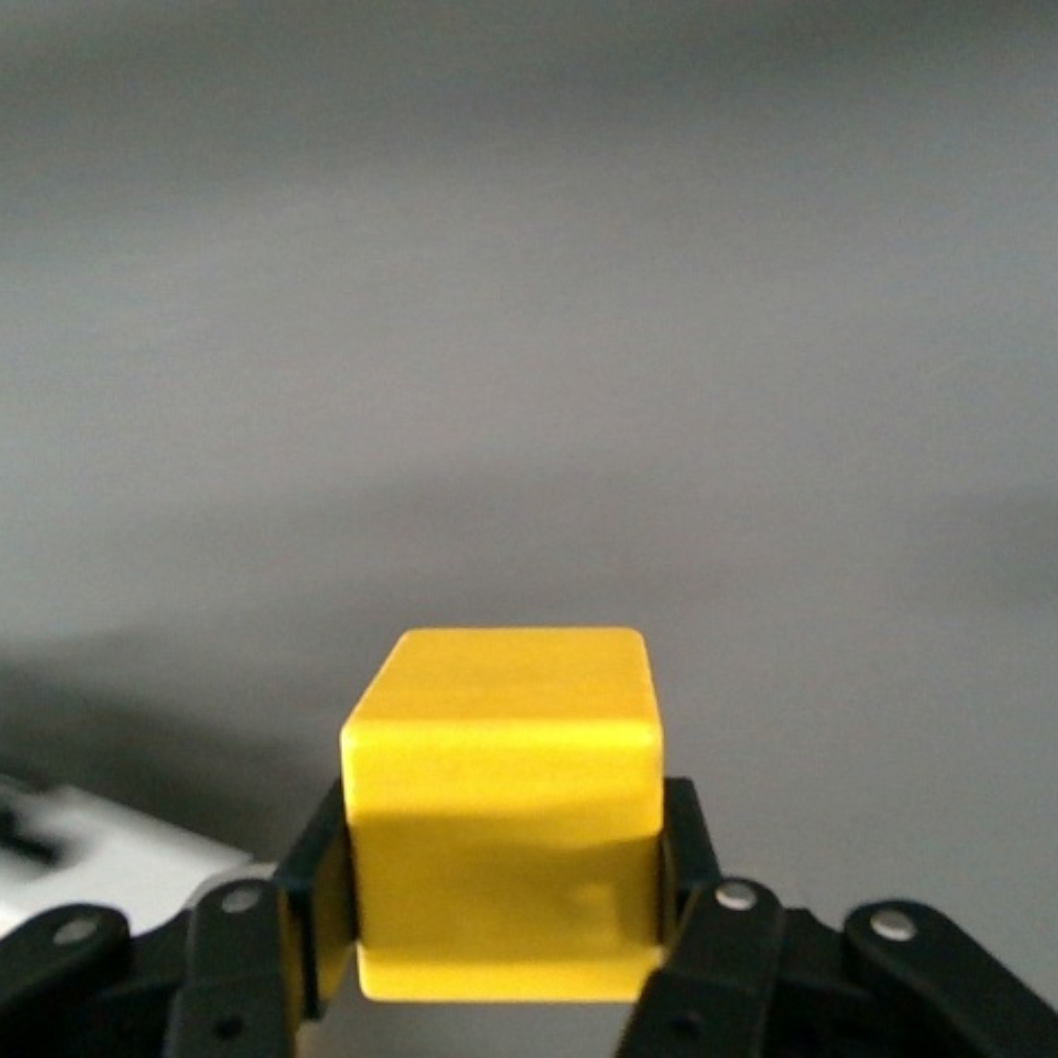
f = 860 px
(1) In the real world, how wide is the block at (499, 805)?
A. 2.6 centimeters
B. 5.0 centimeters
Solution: B.
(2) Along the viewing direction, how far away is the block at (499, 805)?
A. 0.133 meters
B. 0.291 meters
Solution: A.
